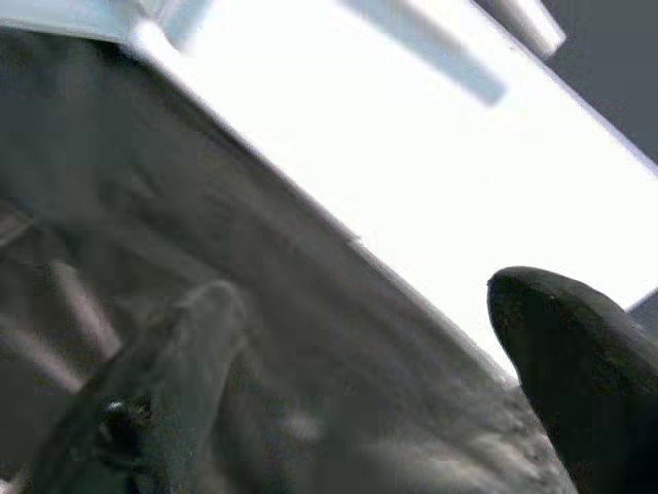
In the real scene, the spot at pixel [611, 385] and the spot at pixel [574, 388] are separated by ten millimetres, point to point.
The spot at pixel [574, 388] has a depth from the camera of seventy-three millimetres.
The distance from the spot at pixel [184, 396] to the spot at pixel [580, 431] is sixty-nine millimetres.
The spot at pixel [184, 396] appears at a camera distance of seventy-two millimetres.
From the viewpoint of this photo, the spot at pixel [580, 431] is seventy-three millimetres away.
